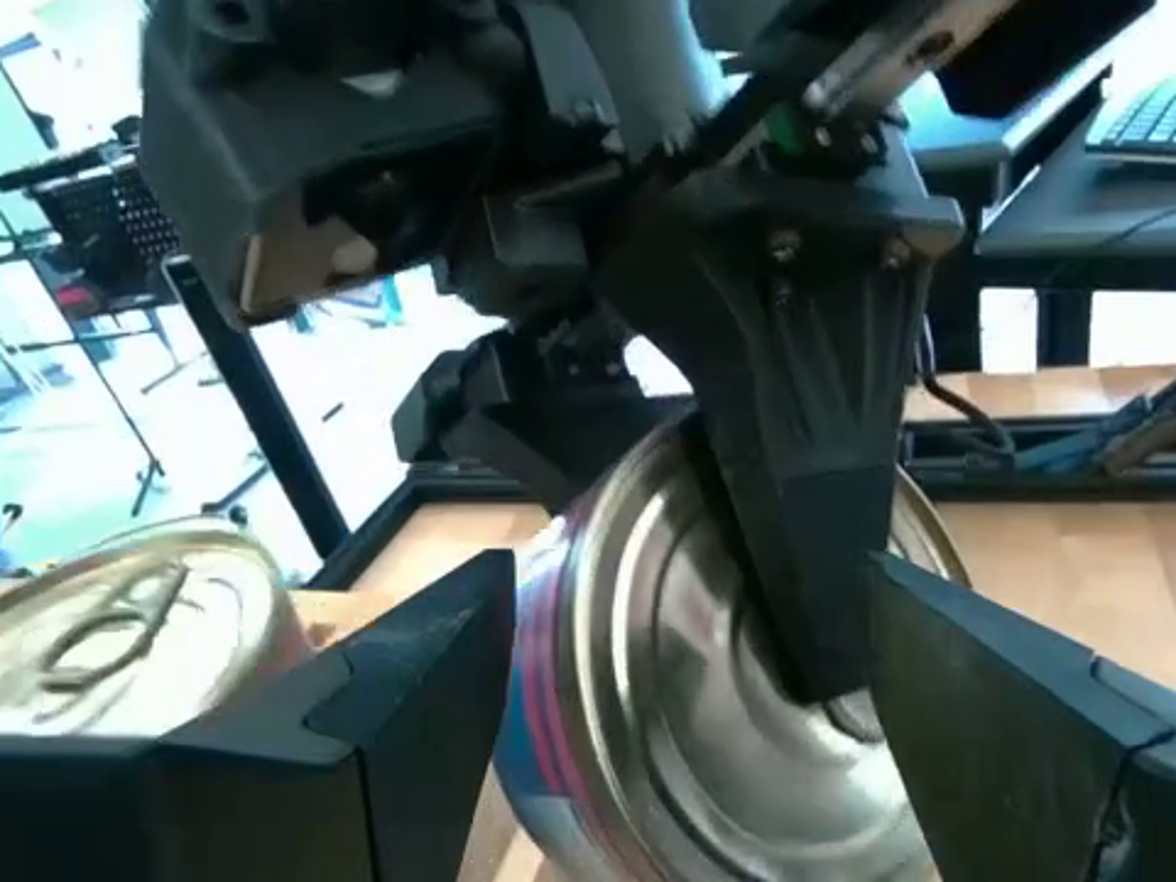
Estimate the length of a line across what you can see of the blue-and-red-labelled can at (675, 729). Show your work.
Real size ≈ 4.6 cm
Opposite edges: (525, 825), (773, 667)
Apparent size = sqrt((773 - 525)^2 + (825 - 667)^2) = 294 px
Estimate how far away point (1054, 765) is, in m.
0.07
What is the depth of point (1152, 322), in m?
0.69
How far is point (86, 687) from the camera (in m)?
0.14
